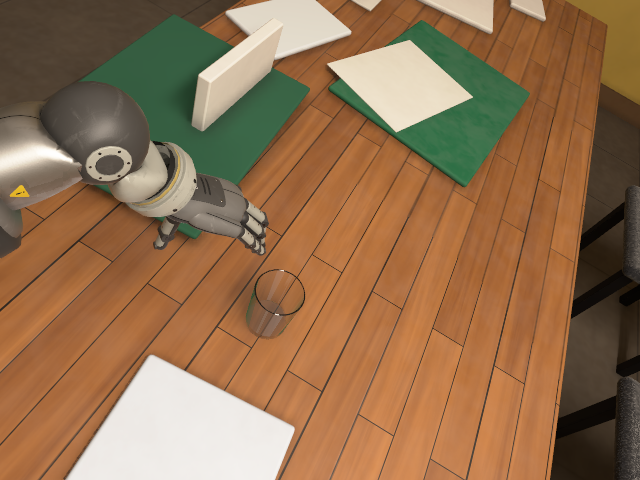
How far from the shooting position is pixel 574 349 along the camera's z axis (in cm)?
193.6

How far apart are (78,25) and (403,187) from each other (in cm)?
180.9

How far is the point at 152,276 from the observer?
72.5 centimetres

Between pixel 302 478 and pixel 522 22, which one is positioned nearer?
pixel 302 478

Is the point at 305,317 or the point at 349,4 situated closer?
the point at 305,317

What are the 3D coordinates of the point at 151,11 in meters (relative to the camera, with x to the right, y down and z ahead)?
(-0.791, -1.072, 2.301)

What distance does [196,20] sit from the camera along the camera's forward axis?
7.775ft

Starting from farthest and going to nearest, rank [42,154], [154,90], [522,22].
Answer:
[522,22] > [154,90] > [42,154]

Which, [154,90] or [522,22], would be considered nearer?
[154,90]

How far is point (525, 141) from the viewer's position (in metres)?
1.252

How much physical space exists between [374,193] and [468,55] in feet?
2.209

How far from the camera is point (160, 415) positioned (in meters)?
0.611

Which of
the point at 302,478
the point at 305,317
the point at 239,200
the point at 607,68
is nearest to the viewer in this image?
the point at 239,200

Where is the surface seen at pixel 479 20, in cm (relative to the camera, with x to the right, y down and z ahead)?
(49.7, -68.5, 152.9)

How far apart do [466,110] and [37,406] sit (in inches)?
42.59

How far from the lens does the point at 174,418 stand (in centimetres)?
61.4

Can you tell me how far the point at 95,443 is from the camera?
0.572 metres

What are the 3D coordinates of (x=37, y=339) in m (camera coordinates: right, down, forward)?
(-0.362, 0.127, 0.627)

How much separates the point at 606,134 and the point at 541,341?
265.3cm

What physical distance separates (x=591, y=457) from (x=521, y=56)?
1.360 meters

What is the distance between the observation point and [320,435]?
0.671 metres

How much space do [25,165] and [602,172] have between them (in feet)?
9.936

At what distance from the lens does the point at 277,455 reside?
0.628 metres
